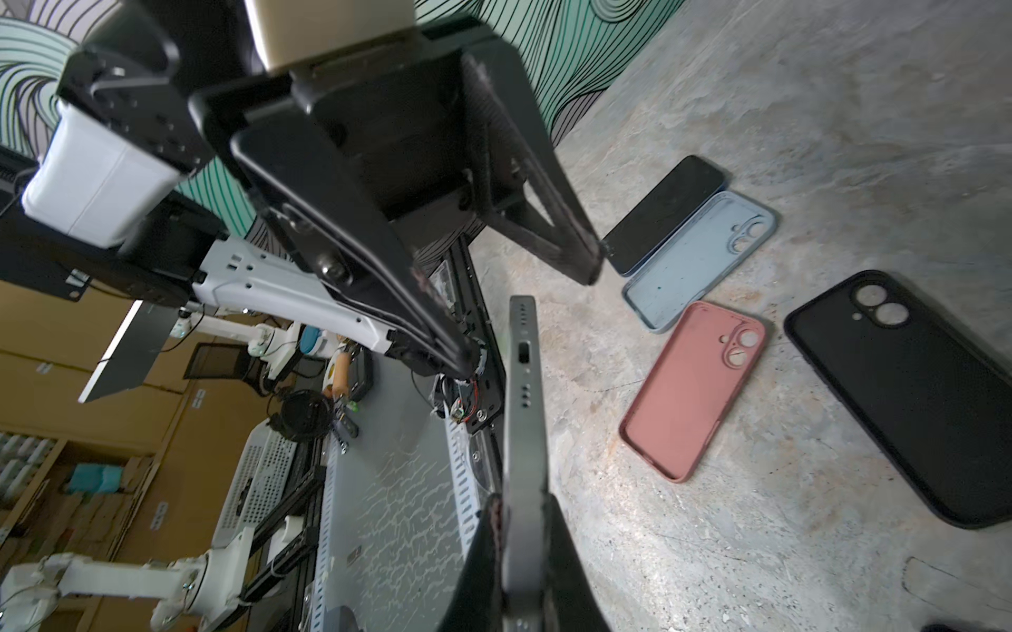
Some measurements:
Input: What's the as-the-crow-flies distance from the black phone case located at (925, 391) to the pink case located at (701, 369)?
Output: 13.8 cm
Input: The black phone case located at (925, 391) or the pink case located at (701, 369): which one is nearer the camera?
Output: the black phone case
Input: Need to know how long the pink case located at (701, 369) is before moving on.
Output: 15.1 cm
